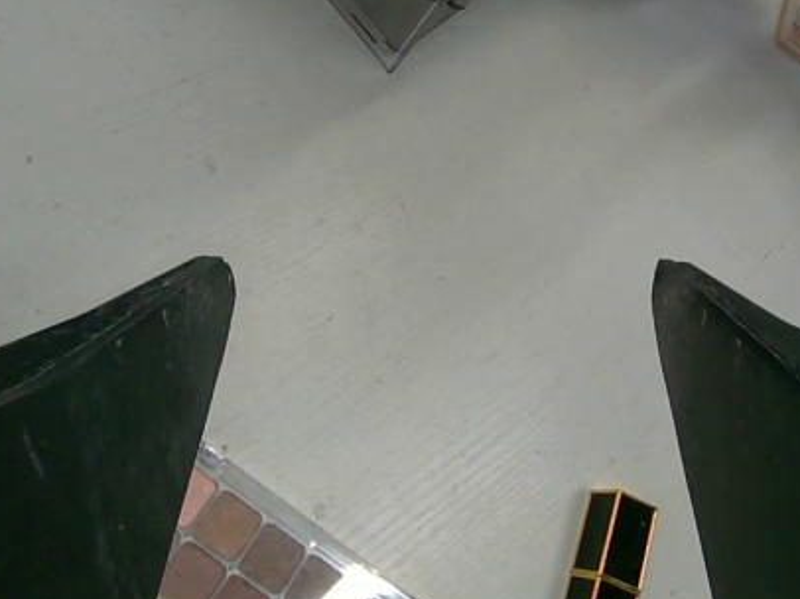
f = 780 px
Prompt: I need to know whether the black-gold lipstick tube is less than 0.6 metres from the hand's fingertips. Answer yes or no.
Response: yes

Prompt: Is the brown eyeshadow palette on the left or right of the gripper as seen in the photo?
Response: left

